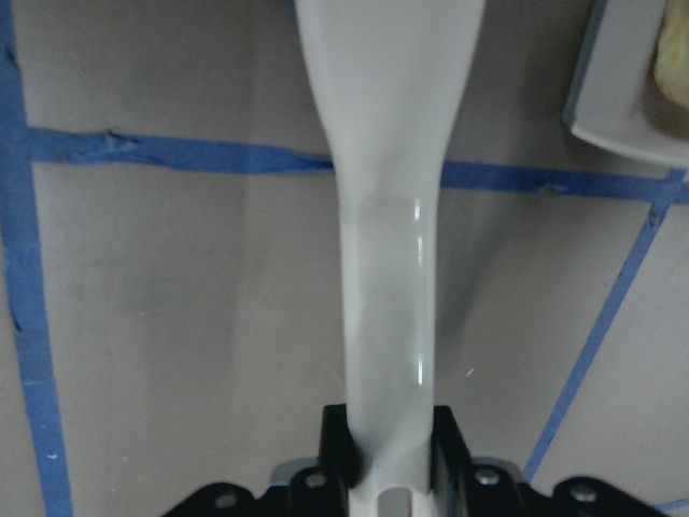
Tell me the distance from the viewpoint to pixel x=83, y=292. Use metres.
It's 0.161 metres away.
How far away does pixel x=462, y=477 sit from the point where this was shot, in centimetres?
It's about 11.5 centimetres away.
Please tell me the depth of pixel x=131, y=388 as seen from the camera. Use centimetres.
It's 18.4 centimetres away.
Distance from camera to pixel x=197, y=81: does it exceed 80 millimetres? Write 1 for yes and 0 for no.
1
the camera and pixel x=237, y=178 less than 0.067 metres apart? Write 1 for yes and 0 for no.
0
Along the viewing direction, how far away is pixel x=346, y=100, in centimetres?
I'd say 10.9 centimetres.
